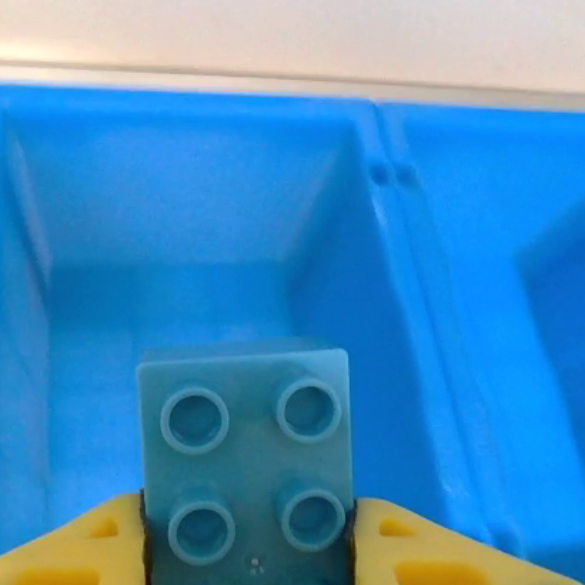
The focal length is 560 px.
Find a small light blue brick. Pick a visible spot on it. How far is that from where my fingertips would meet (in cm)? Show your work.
Where the fingertips would meet: pixel (254, 533), depth ~ 9.4 cm
Small light blue brick: pixel (241, 421), depth ~ 8.1 cm
Ahead = object depth - fingertip depth = 8.1 - 9.4 = -1.3 cm
Right of the fingertips ~ -0.2 cm
Down from the fingertips ~ -2.1 cm
Total distance = sqrt(ahead**2 + right**2 + down**2) = sqrt((-1.3)**2 + (-0.2)**2 + (-2.1)**2) = 2.5 cm
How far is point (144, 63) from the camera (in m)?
0.372
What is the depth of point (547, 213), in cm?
29.9
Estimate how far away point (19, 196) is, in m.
0.213
